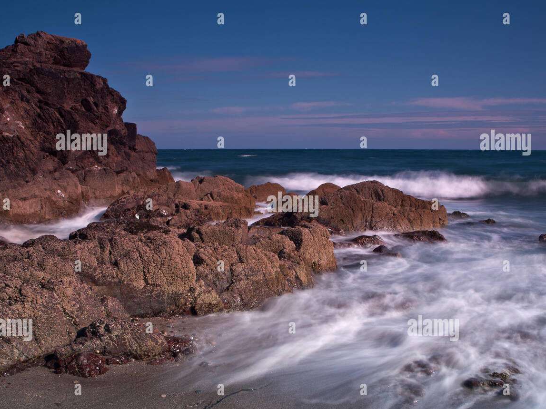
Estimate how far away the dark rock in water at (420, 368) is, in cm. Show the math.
Edges: (403, 366), (434, 371)
Physical size ≈ 31.7 cm
Size in pixels = √((434 − 403)² + (371 − 366)²) = 31 px
Focal length ≈ 450 px
Distance from the camera = focal length × physical size / size in pixels = 450 × 31.7 / 31 = 460.2 cm
